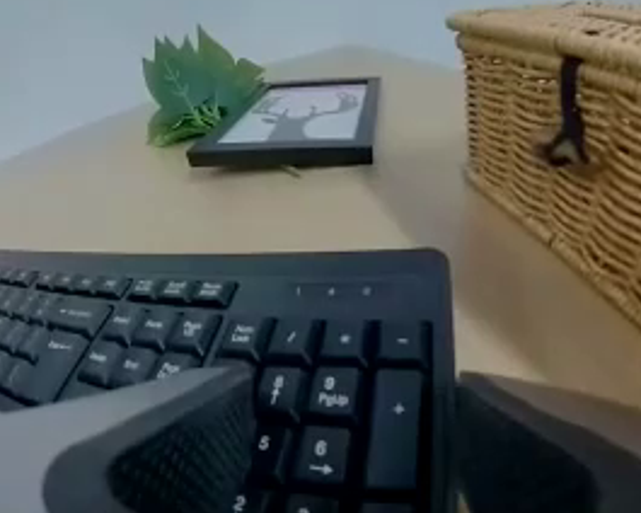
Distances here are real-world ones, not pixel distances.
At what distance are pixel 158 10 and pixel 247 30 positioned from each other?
0.189 m

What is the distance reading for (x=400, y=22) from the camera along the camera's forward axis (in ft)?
2.434

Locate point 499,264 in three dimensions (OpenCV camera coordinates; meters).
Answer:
(0.101, 0.007, 0.195)

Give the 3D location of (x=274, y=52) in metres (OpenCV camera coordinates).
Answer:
(-0.105, -0.439, 0.714)

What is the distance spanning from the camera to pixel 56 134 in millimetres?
675

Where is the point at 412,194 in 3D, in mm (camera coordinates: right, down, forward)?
(68, -45, 262)

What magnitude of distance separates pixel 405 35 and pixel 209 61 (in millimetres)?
568

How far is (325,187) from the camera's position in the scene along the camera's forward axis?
11.47 inches

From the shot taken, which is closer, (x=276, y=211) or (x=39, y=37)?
(x=276, y=211)

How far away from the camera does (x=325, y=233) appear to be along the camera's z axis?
244 mm

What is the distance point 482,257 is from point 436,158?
129 mm

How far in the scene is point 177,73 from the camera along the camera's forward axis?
0.388 meters

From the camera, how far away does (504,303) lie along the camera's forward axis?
0.175 meters

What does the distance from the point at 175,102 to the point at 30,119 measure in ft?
1.691

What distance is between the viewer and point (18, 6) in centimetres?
50.9

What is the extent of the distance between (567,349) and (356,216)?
15.4 cm

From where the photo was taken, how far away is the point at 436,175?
0.277 metres

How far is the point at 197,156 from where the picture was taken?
13.35 inches

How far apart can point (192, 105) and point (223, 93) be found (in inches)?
1.69
